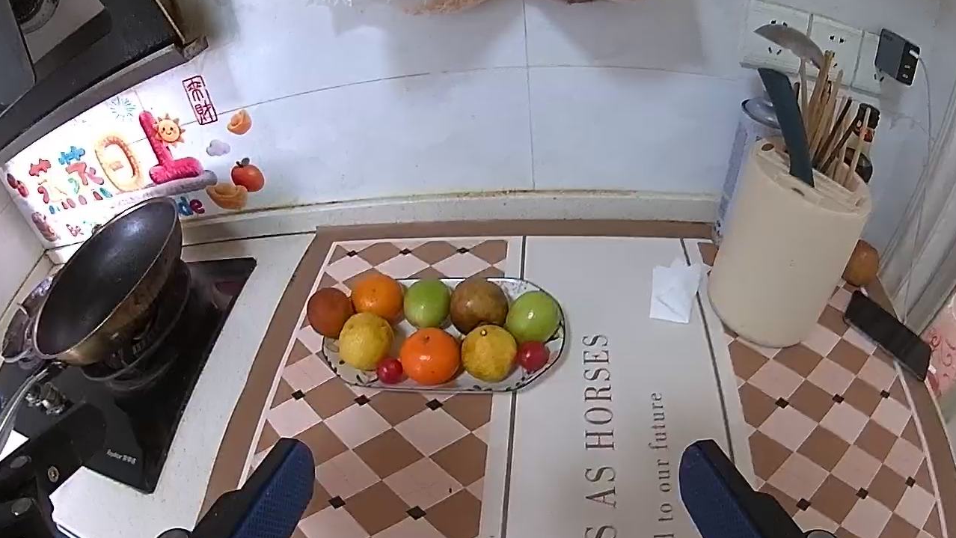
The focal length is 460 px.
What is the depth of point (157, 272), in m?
0.46
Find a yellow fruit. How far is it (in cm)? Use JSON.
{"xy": [367, 336], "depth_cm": 46.8}
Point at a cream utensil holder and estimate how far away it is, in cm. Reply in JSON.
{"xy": [791, 235], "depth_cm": 37.8}
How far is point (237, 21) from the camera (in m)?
0.44
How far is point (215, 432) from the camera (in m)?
0.47
